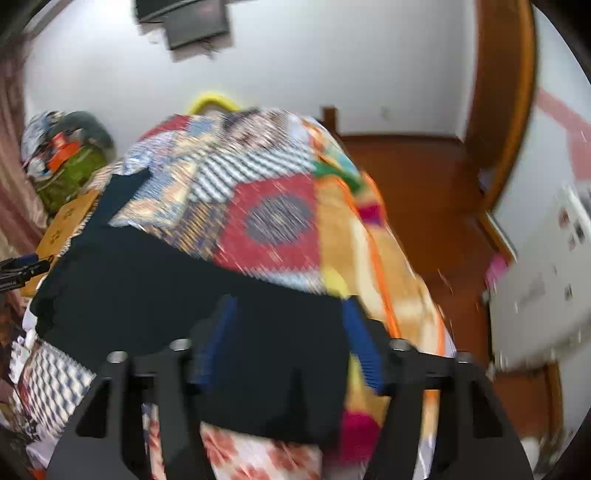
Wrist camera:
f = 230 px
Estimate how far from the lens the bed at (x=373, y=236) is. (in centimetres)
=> 34.1 centimetres
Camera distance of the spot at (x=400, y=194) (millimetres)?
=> 1171 millimetres
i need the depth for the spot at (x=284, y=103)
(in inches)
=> 52.0 inches
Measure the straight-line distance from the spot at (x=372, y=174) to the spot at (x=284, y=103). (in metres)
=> 0.745 metres
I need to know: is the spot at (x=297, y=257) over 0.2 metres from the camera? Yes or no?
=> Yes
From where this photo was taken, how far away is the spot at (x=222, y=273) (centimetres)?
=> 29.4 centimetres
